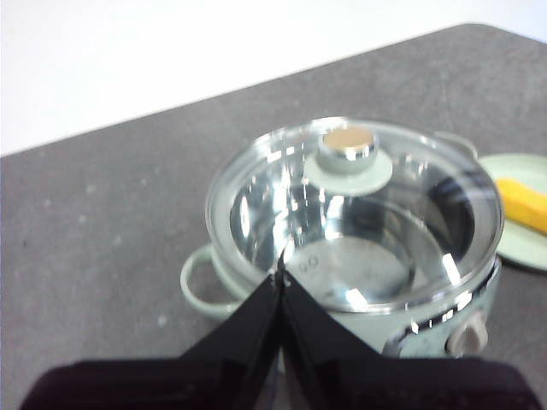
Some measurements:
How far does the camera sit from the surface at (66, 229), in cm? 54.9cm
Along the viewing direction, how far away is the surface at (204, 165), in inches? 24.7in
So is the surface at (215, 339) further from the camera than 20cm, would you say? no
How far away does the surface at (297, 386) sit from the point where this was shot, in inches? 3.6in
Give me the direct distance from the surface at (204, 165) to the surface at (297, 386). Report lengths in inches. 22.0in
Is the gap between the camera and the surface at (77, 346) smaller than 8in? no
